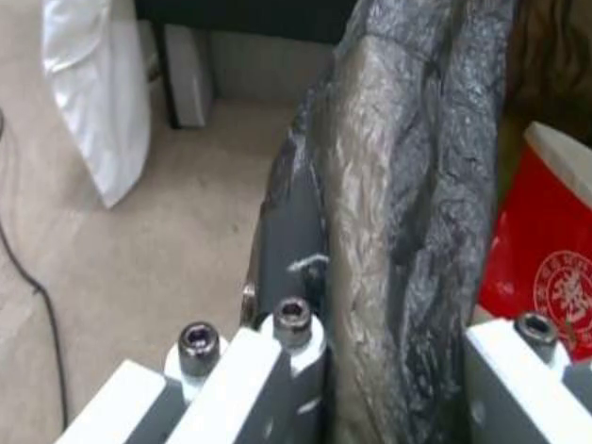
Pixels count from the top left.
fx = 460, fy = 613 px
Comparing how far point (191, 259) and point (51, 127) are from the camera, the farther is point (51, 127).
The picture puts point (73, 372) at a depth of 58.0 centimetres.
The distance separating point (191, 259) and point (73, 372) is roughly 19.6 centimetres.
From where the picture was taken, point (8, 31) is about 105.2 centimetres away.
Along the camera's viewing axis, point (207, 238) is 70.6 centimetres out.
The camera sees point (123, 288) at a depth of 65.1 centimetres.
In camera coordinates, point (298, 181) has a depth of 13.0 centimetres.
